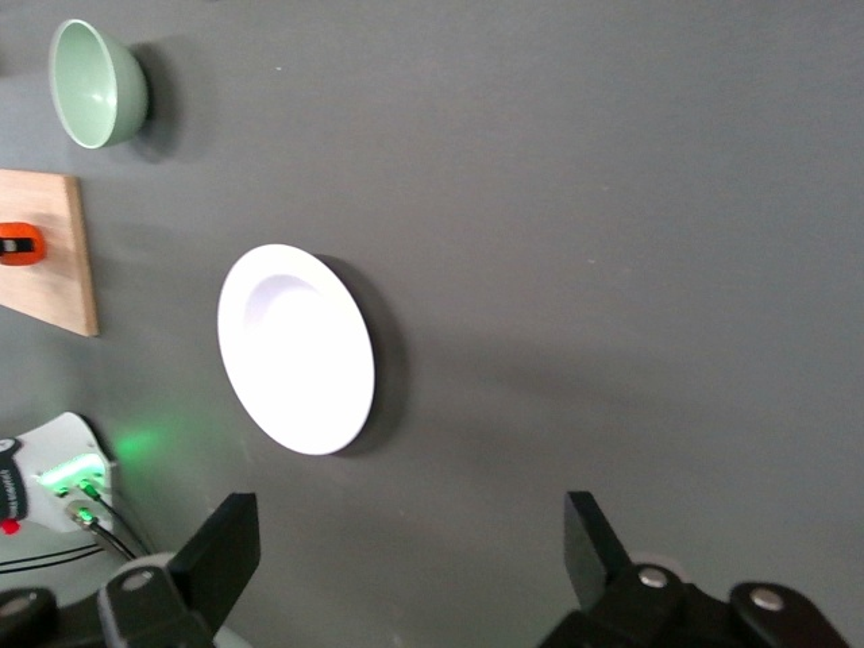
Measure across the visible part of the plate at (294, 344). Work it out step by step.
True size ≈ 21.7 cm
Opposite edges: (262, 246), (330, 452)
Apparent size = √((330 − 262)² + (452 − 246)²) = 217 px
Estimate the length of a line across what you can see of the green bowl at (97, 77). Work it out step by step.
True size ≈ 12.5 cm
Opposite edges: (98, 31), (98, 147)
Apparent size = 147 − 31 = 116 px
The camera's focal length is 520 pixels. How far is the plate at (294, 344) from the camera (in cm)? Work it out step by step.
Depth = focal length × true size ÷ apparent size = 520 × 21.7 ÷ 217 = 52.0 cm
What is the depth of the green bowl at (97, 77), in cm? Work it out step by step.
Depth = focal length × true size ÷ apparent size = 520 × 12.5 ÷ 116 = 56.0 cm
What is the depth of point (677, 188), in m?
0.346
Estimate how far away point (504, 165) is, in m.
0.404
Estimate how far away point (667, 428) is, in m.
0.382
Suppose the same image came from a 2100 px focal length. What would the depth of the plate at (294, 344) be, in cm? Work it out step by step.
Depth = focal length × true size ÷ apparent size = 2100 × 21.7 ÷ 217 = 210.0 cm
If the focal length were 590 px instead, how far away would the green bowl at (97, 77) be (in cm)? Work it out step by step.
Depth = focal length × true size ÷ apparent size = 590 × 12.5 ÷ 116 = 63.6 cm
